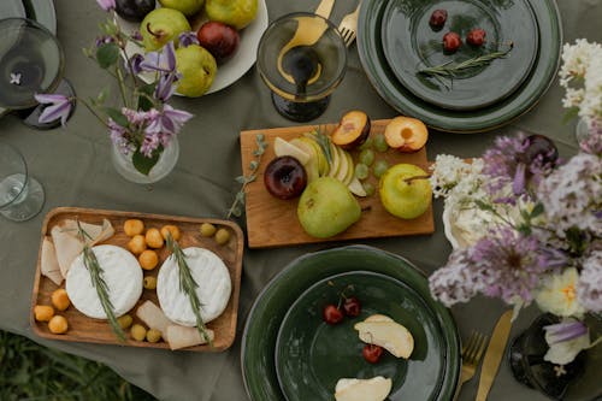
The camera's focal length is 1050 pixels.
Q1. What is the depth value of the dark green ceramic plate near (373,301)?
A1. 1363 millimeters

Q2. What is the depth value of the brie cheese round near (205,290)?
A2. 1344 millimeters

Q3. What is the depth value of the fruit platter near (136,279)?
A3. 1349 millimeters

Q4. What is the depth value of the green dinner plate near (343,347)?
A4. 1361 millimeters

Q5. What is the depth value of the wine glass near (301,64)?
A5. 1381 millimeters

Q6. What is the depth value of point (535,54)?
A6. 1373 millimeters

